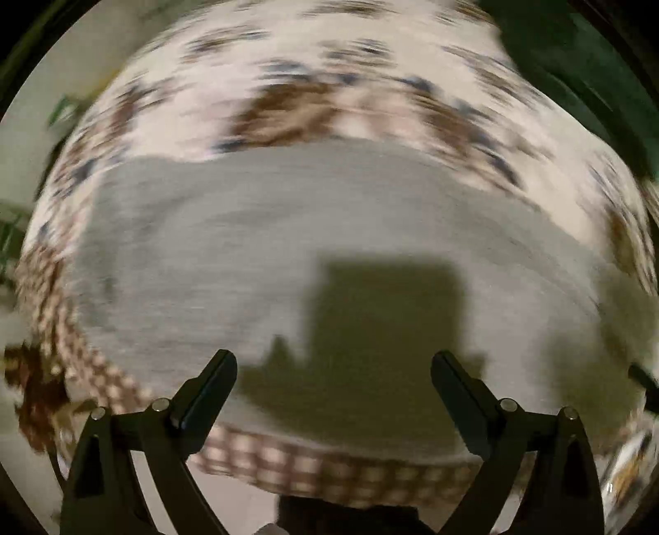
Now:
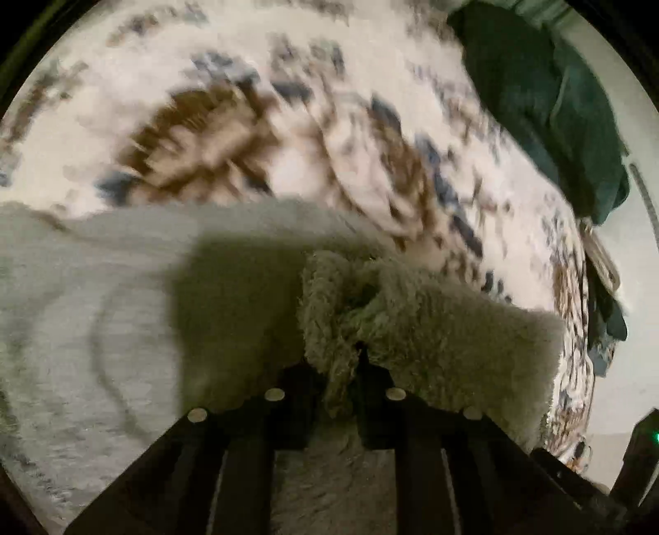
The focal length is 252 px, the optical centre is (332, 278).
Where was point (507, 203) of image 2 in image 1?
[548, 149]
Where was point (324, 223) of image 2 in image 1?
[384, 155]
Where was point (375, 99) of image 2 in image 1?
[416, 77]
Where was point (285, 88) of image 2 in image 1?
[345, 77]
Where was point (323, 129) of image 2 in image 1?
[378, 102]
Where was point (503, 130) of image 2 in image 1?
[540, 91]
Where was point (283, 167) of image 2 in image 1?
[352, 127]
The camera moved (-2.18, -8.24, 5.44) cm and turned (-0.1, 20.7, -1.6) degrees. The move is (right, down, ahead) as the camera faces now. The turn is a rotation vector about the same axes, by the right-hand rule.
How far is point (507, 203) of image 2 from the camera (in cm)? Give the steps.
Match in image 1: (548, 149)
Lens distortion: too large to triangulate
Estimated depth ≈ 29.1 cm
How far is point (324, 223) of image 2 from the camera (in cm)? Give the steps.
Match in image 1: (384, 155)
Lens distortion: too large to triangulate
Estimated depth ≈ 17.1 cm
